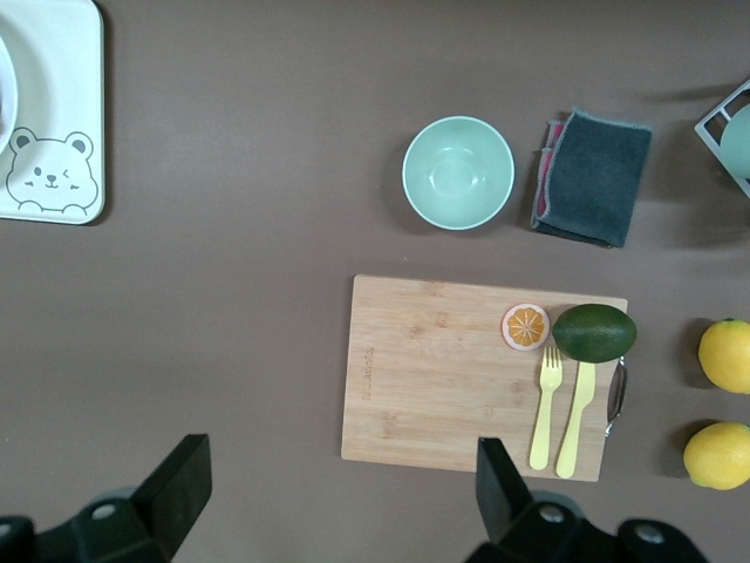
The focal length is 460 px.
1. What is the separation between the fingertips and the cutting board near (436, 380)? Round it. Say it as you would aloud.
forty-one centimetres
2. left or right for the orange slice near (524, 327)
right
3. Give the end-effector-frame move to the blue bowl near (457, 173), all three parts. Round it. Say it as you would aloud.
right eleven centimetres; up fourteen centimetres; forward thirty-eight centimetres
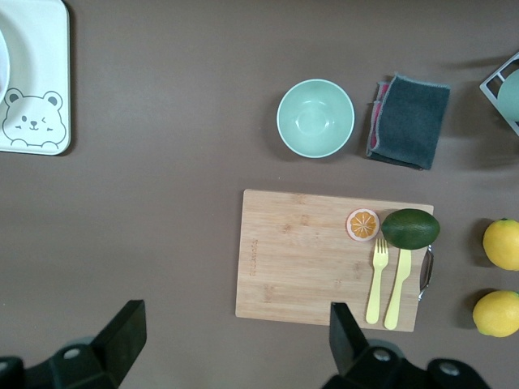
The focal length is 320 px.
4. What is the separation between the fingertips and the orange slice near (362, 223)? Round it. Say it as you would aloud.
forty-two centimetres
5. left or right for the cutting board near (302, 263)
right
